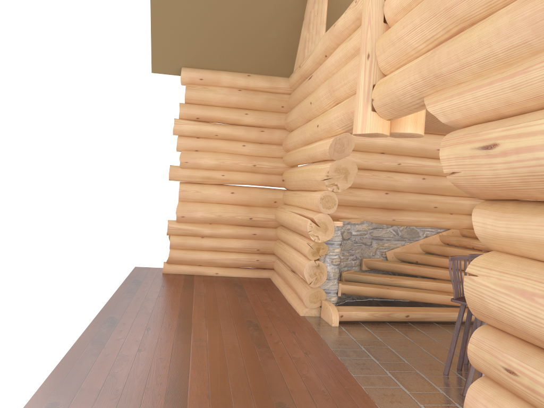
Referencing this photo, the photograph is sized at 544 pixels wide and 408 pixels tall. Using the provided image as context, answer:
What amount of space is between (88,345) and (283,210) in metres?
4.81

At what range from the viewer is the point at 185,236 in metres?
10.1

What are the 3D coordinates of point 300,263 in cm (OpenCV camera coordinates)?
(46, 96, 763)

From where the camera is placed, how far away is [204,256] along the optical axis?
1011cm

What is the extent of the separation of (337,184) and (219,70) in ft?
14.5

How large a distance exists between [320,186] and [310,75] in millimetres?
2517

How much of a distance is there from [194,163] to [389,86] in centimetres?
617

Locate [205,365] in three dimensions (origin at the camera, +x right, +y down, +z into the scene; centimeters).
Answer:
(-71, 173, 504)

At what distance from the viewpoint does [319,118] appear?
23.5 ft

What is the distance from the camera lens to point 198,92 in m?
9.88

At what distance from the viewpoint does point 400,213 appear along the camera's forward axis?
348 inches

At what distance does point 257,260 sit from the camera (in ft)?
33.7

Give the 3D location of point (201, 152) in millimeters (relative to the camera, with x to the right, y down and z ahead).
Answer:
(-1515, -1106, 10061)

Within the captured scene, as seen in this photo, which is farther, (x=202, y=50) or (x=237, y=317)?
(x=202, y=50)

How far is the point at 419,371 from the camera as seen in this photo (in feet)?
17.5

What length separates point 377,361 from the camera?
5.54 m

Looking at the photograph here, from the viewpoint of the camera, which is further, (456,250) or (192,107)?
(192,107)

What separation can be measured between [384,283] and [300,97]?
3851mm

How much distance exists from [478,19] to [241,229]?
24.5 ft

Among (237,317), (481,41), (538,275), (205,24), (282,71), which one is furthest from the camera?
(282,71)

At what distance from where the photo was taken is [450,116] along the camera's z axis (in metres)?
3.46

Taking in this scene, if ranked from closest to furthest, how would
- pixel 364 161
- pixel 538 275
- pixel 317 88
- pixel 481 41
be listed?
pixel 538 275 → pixel 481 41 → pixel 317 88 → pixel 364 161

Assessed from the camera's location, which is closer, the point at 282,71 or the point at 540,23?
the point at 540,23
